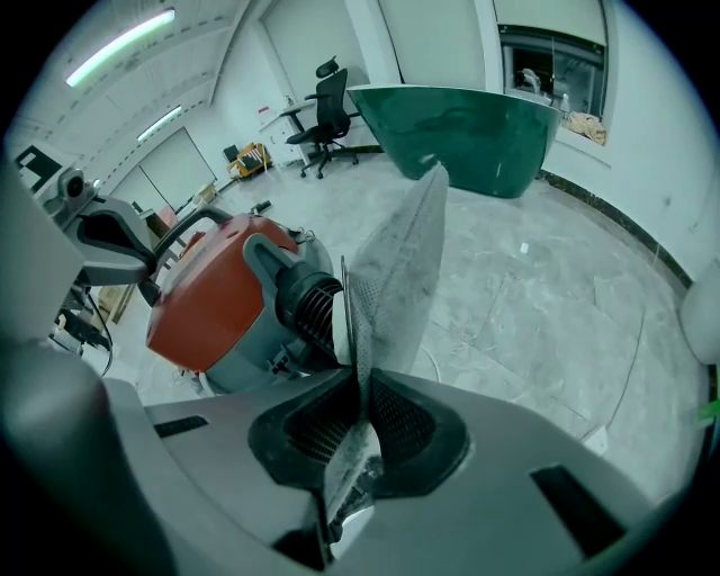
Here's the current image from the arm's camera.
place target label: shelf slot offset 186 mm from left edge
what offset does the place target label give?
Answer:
The label gives an offset of 186 mm from the left edge.
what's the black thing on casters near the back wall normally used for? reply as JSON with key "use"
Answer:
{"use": "sitting on, e.g. at a desk"}
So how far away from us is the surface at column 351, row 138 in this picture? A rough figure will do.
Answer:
About 1.64 metres
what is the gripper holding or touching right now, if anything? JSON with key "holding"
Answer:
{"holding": "a pale grey-white, textured, flat piece that looks like fabric or filter material"}
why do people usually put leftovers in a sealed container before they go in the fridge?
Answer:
It keeps the food from drying out and stops smells from spreading.
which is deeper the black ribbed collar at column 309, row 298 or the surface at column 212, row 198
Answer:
The surface at column 212, row 198
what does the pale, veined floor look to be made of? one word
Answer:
Marble
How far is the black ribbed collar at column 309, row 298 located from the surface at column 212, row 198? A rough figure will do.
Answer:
About 5.18 metres
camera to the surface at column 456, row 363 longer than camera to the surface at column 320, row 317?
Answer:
Yes
